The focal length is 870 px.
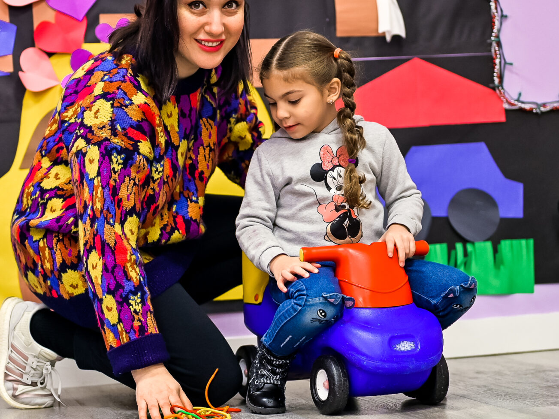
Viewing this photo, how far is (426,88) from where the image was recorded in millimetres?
2531

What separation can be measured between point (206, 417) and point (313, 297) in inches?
11.9

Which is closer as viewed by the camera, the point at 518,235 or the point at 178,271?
the point at 178,271

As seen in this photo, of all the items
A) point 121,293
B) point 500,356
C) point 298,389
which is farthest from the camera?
point 500,356

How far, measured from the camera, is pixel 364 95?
8.14ft

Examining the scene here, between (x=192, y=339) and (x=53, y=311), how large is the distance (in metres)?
0.38

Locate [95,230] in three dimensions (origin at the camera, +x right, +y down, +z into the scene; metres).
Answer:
(-0.35, 0.04, 1.66)

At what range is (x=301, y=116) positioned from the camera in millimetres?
1870

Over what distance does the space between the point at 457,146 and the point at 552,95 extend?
34 centimetres

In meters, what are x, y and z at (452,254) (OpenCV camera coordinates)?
(0.49, 0.13, 2.53)

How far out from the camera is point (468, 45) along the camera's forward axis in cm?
257

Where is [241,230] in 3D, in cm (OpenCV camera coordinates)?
(-8, 5, 187)

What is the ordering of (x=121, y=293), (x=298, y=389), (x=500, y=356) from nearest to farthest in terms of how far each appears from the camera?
(x=121, y=293), (x=298, y=389), (x=500, y=356)

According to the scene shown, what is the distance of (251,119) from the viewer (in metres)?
2.04

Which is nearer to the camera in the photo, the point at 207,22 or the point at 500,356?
the point at 207,22

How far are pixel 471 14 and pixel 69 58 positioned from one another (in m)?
1.17

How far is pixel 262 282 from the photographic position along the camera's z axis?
188 cm

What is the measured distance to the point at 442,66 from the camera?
2.55m

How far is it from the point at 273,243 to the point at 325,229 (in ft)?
0.40

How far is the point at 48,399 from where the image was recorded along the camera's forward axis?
6.55ft

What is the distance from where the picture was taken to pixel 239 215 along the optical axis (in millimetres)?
1900

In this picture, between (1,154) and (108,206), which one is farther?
(1,154)

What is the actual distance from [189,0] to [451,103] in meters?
1.06
